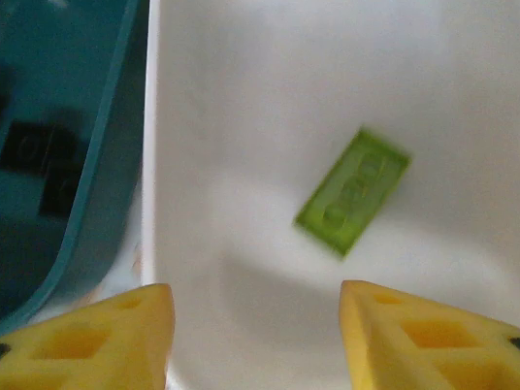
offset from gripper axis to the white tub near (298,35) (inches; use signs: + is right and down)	1.1, -1.6
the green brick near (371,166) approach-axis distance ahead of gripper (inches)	4.0
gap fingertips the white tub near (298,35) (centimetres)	18.0
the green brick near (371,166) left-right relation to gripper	right
